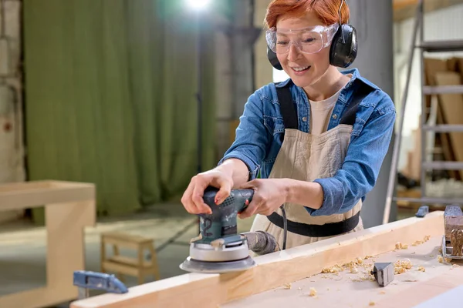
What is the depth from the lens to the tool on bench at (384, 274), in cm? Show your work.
Opposite edges: (382, 262), (382, 287)
Real size across the line of sight ≈ 5.8 cm
Size in the image = 287 − 262 = 25 px
Focal length ≈ 590 px
Distance = focal length × real size ÷ size in the image = 590 × 5.8 ÷ 25 = 136.9 cm
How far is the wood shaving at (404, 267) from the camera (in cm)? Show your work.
Opposite edges: (394, 265), (412, 265)
Real size across the line of sight ≈ 4.8 cm
Size in the image = 412 − 394 = 18 px
Distance = focal length × real size ÷ size in the image = 590 × 4.8 ÷ 18 = 157.3 cm
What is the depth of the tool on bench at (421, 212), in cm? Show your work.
Opposite edges: (416, 212), (428, 212)
Real size across the line of sight ≈ 4.3 cm
Size in the image = 428 − 416 = 12 px
Distance = focal length × real size ÷ size in the image = 590 × 4.3 ÷ 12 = 211.4 cm
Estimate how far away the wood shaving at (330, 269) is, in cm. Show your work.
Opposite edges: (321, 270), (343, 268)
Real size across the line of sight ≈ 5.6 cm
Size in the image = √((343 − 321)² + (270 − 268)²) = 22 px
Distance = focal length × real size ÷ size in the image = 590 × 5.6 ÷ 22 = 150.2 cm
